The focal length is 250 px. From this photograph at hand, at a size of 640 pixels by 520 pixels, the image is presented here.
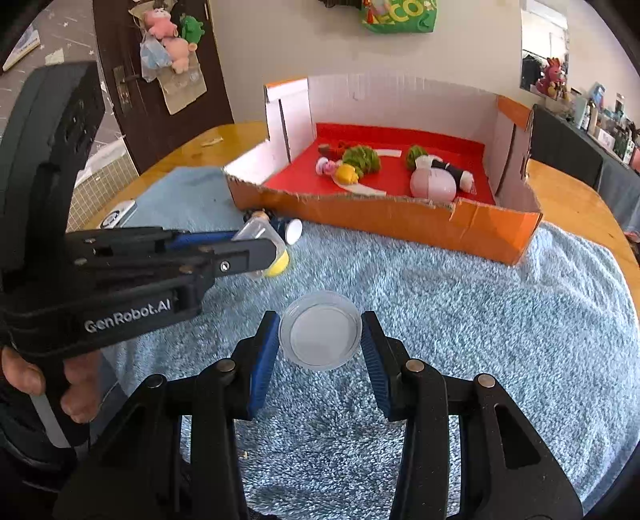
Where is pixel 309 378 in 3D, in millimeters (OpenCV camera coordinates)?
(-4, 61, 115)

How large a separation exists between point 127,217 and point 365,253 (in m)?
0.314

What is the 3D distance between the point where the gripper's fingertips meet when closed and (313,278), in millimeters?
39

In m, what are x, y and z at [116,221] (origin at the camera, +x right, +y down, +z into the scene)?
(-0.264, -0.047, 0.242)

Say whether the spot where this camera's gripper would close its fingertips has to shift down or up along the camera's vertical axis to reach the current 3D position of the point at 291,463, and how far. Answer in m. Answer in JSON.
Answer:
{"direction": "down", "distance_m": 0.058}

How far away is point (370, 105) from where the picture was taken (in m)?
0.266

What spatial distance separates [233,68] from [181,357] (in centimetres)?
152.0

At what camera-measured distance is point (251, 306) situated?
150 mm

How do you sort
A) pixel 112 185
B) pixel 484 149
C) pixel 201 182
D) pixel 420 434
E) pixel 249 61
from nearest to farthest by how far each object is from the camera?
pixel 420 434
pixel 484 149
pixel 201 182
pixel 112 185
pixel 249 61

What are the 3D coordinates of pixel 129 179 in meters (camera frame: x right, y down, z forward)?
(-0.804, -0.331, 0.790)

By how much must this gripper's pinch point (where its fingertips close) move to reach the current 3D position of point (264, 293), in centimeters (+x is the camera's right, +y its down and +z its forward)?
(-3.6, -1.3, 2.8)

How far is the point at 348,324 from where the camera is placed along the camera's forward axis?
111mm

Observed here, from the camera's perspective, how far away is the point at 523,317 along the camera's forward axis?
11.4 centimetres

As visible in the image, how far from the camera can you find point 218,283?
16.6 cm

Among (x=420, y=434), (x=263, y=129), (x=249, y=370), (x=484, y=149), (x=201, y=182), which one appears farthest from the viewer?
(x=263, y=129)

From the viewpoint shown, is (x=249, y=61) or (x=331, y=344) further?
(x=249, y=61)

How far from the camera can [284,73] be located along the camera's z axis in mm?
1014

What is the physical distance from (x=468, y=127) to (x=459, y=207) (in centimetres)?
19.6

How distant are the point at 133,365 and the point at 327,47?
1296 mm

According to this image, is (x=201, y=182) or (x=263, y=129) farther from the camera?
(x=263, y=129)

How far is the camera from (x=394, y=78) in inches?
9.04

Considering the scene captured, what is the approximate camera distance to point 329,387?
11.1cm

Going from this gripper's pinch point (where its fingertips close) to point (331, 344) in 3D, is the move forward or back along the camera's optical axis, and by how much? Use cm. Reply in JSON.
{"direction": "back", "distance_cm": 2.2}

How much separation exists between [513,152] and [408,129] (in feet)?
0.463

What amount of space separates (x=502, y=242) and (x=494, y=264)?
0.023 meters

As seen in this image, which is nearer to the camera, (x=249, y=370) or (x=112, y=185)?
(x=249, y=370)

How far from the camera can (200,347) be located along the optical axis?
0.132 metres
